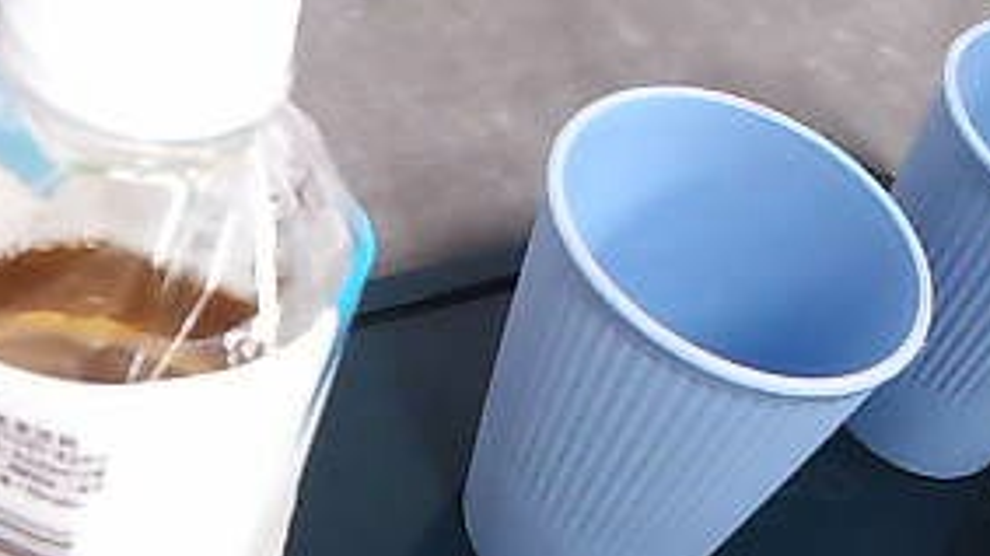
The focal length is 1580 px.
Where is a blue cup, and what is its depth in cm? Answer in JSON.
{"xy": [725, 284], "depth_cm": 36.9}
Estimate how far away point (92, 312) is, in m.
0.18
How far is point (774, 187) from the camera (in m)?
0.35
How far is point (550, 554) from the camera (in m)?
0.35
